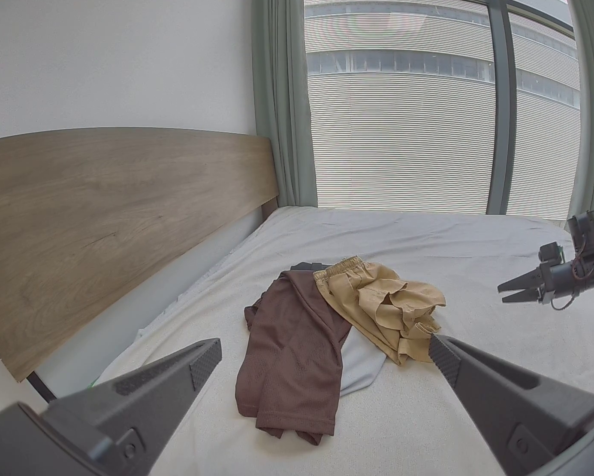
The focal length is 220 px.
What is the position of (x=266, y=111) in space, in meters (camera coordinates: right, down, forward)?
(-0.209, -0.806, 1.311)

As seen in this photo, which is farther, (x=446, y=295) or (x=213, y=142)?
(x=213, y=142)

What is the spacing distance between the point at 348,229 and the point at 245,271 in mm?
558

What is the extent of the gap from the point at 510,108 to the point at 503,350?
5.208 feet

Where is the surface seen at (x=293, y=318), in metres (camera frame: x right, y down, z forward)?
(-0.010, 0.179, 0.483)

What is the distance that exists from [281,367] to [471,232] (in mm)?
1116

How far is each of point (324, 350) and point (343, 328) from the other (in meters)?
0.07

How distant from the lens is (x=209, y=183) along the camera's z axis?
2.668 feet

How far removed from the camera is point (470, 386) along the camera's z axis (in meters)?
0.06

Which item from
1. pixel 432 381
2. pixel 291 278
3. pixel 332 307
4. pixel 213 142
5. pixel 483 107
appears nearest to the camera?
pixel 432 381

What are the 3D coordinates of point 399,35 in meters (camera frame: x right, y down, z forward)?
(0.650, -1.348, 1.039)

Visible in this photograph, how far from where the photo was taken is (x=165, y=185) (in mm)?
611

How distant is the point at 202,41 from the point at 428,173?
4.988ft

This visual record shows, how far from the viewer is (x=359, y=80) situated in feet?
4.04

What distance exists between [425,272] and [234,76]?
1.31 m

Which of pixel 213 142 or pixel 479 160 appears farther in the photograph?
pixel 479 160

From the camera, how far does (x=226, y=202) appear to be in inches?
36.60

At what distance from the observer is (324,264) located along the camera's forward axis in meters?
0.69

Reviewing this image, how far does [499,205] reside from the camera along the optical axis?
1194 mm

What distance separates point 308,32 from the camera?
1.19 metres

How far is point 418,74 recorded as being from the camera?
3.657ft

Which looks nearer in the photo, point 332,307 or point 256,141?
point 332,307

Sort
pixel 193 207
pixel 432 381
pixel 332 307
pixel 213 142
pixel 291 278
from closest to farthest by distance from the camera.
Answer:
pixel 432 381 < pixel 332 307 < pixel 291 278 < pixel 193 207 < pixel 213 142
